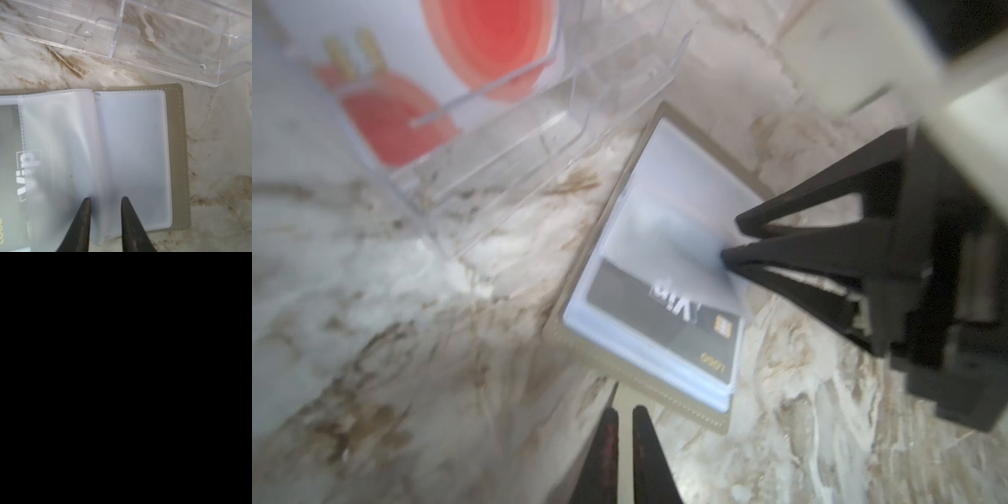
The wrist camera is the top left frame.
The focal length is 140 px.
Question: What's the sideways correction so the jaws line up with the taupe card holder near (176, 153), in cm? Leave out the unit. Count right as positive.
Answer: +5.7

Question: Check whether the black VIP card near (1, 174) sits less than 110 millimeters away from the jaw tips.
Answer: yes

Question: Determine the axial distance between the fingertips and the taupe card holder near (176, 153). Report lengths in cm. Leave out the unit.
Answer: 3.3

